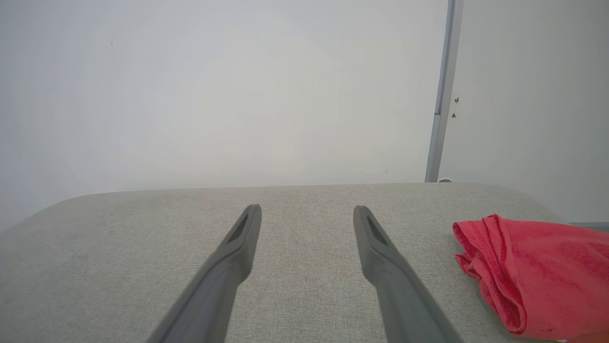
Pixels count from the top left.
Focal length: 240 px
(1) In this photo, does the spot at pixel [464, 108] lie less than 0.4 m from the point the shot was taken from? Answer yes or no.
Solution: No
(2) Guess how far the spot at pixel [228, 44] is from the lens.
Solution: 0.536 m
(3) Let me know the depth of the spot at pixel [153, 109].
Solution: 0.615 m
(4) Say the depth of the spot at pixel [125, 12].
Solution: 0.508 m
